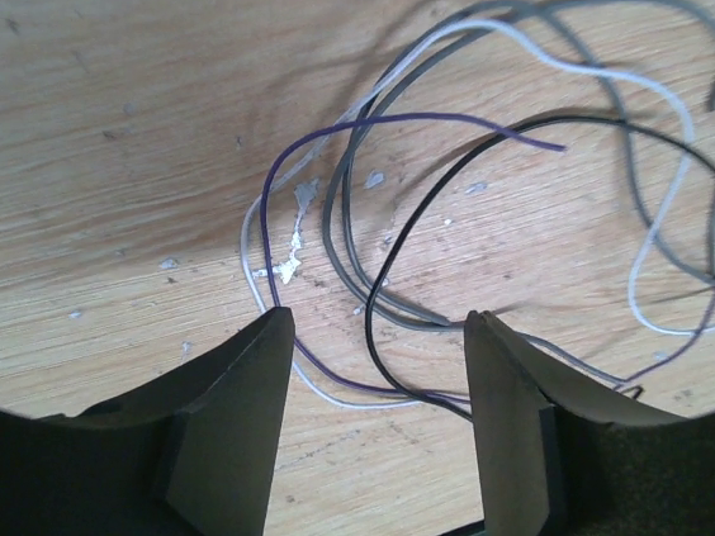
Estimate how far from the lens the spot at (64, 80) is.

about 13.9 centimeters

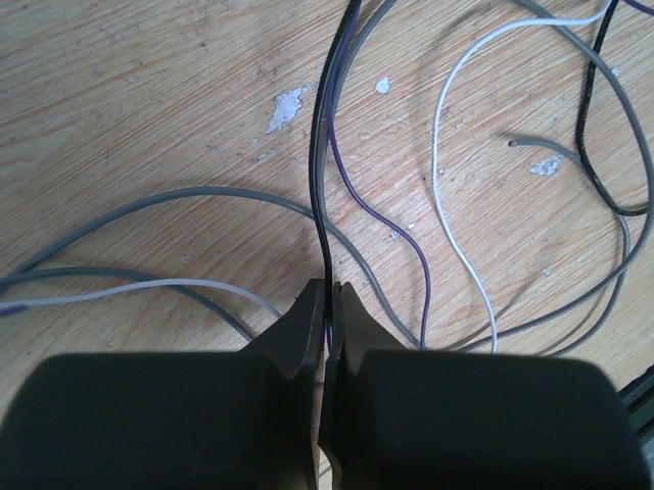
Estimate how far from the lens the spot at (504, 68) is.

about 14.8 centimeters

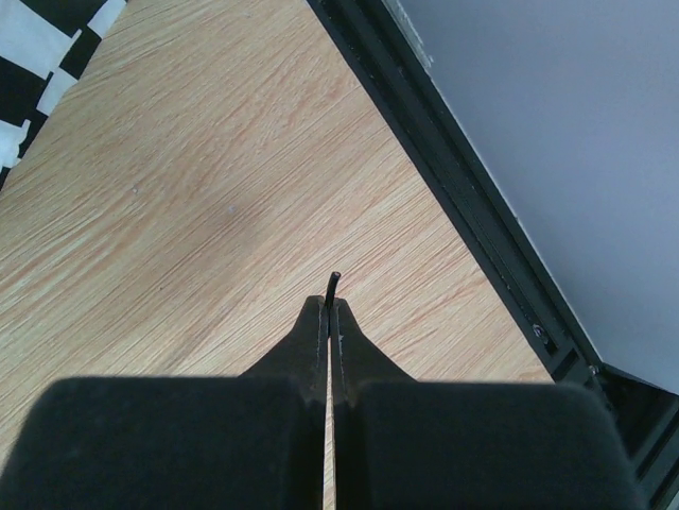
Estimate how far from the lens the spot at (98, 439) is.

about 3.1 centimeters

